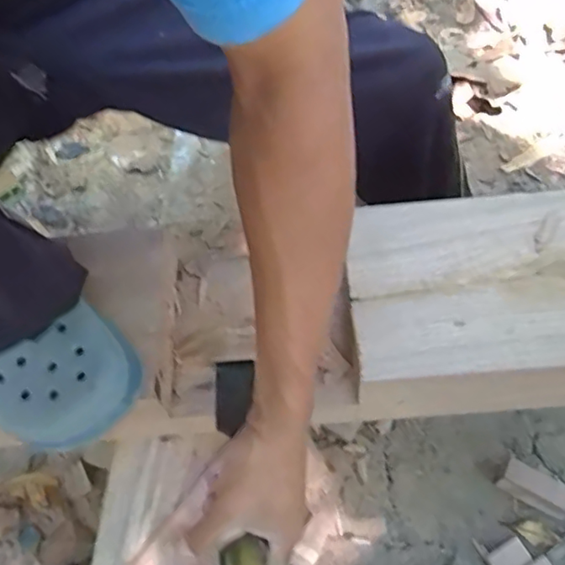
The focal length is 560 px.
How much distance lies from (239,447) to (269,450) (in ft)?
0.08

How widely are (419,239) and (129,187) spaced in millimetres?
716

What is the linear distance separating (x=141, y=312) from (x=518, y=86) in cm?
95.0

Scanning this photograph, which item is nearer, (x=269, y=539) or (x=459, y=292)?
(x=269, y=539)

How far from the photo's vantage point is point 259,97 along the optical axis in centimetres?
29.8

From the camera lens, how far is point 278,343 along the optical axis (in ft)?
1.18

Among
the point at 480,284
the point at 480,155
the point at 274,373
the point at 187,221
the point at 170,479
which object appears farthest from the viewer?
the point at 480,155

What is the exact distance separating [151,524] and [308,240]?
367 mm

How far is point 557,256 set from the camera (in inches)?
19.41

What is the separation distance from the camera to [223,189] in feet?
2.36

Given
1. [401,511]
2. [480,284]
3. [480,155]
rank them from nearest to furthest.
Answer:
[480,284] → [401,511] → [480,155]

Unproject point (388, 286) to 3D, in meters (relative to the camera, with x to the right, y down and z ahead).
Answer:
(0.094, 0.003, 0.499)

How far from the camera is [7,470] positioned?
841 mm

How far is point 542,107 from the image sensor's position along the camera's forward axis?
43.11 inches

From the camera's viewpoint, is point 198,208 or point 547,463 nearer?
point 198,208

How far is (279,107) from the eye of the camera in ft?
0.97

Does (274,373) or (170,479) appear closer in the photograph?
(274,373)

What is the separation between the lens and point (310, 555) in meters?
0.77

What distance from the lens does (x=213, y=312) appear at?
0.57m

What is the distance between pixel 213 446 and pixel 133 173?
2.206ft

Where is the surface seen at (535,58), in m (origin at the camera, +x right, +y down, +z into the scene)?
(0.524, -0.463, 1.152)

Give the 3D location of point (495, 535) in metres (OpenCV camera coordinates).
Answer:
(0.300, 0.355, 0.783)

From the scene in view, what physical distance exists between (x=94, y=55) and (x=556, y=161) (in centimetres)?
89.4
